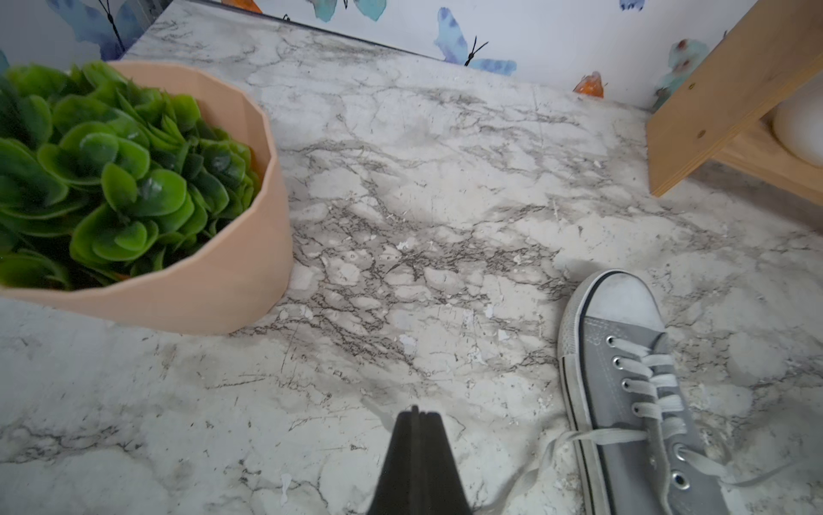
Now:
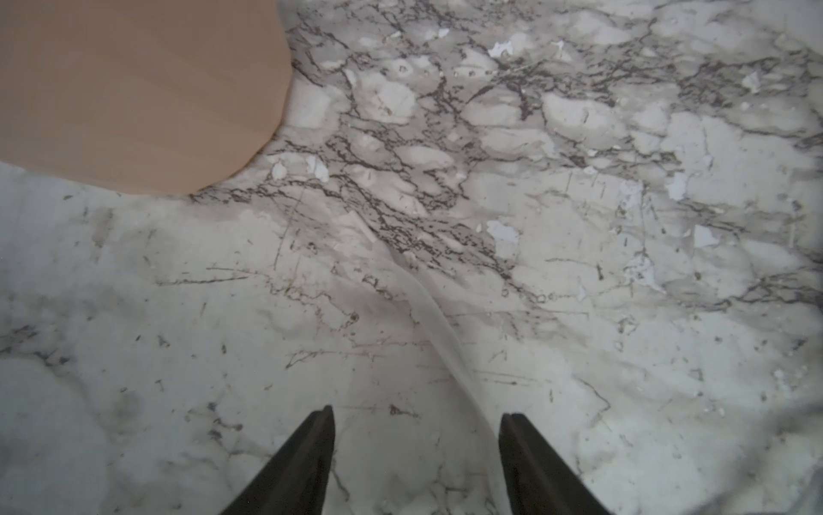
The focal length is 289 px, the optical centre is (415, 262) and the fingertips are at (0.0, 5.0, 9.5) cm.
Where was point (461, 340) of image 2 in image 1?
[388, 401]
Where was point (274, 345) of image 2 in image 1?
[281, 418]
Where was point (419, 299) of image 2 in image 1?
[365, 381]
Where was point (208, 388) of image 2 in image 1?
[239, 450]
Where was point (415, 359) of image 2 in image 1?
[364, 416]
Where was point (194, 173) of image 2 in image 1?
[237, 321]
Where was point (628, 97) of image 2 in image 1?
[464, 268]
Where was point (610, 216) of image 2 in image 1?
[459, 328]
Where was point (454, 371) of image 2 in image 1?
[385, 420]
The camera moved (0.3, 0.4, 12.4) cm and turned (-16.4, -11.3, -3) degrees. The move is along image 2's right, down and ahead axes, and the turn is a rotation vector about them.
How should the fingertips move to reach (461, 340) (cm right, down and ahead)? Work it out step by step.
In image 1: (388, 401)
Lens distortion: small, but non-square pixels can throw off triangulation
Estimated depth ≈ 11.9 cm
Right of the camera ≈ 1.9 cm
Down from the camera ≈ 3.0 cm
Offset = (right, down, depth) - fingertips = (1.9, 3.0, 11.9) - (0.0, 5.0, 9.5) = (1.9, -2.0, 2.4) cm
Between the fingers? no
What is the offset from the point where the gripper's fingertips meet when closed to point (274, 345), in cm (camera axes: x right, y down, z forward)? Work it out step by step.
In image 1: (281, 418)
Lens distortion: small
Without the rotation = (281, 418) rotated by (16.4, 11.3, 3) degrees = (350, 312)
Shift in x = 350 - 274 = 76 px
Pixels from centre = 350 - 415 = -65 px
Depth = (focal length × move right - pixels from centre × move ahead) / shift = (289 × 0.3 - (-65) × 12.4) / 76 = (86.7 - (-806)) / 76 = 892.7 / 76 = 11.7 cm
Right of the camera ≈ -5.8 cm
Down from the camera ≈ 3.2 cm
Offset = (right, down, depth) - fingertips = (-5.8, 3.2, 11.7) - (0.0, 5.0, 9.5) = (-5.8, -1.8, 2.2) cm
Between the fingers? no
